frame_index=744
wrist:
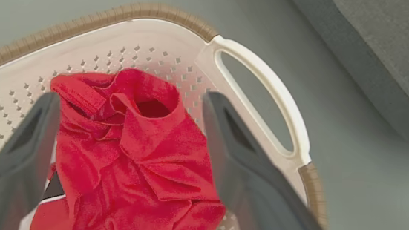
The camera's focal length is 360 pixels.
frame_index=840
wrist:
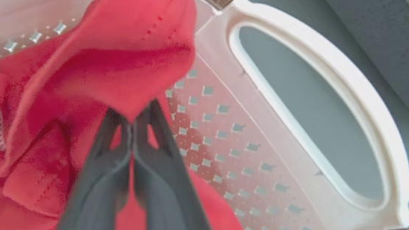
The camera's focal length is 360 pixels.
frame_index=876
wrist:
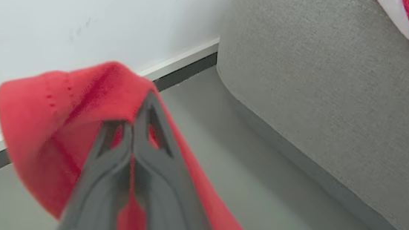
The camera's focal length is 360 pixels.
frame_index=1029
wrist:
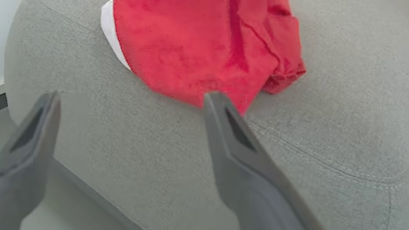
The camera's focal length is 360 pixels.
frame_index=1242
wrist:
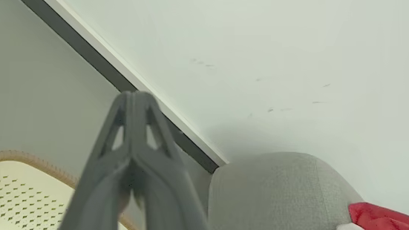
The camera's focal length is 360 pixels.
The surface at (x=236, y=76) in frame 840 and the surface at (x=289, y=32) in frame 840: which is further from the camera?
The surface at (x=236, y=76) in frame 840.
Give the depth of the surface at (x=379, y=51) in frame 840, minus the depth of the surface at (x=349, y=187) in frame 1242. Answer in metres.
-0.449 m.
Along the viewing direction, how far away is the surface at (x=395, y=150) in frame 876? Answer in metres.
0.433 m.
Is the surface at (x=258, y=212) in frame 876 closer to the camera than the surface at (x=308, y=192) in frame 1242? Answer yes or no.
Yes.
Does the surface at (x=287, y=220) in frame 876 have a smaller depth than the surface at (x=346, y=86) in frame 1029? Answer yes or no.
No.
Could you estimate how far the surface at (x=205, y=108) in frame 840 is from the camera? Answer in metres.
0.204 m.
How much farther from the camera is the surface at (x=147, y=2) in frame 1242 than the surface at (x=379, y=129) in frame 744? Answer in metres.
0.139 m.
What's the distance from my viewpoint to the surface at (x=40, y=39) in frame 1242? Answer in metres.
0.670 m.
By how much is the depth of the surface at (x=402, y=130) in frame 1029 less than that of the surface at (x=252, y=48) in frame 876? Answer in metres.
0.105 m.
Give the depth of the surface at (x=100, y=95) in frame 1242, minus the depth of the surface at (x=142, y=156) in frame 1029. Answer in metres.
0.344 m.
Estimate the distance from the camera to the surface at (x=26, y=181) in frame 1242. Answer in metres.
0.419 m.
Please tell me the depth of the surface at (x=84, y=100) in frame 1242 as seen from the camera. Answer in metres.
0.718 m.
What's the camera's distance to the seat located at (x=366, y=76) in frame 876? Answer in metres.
0.429 m.
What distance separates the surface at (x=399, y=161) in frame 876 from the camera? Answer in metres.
0.435 m.
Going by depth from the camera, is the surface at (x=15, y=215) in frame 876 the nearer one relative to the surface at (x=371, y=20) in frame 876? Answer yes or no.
No.
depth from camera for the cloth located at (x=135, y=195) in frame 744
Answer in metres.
0.312 m.
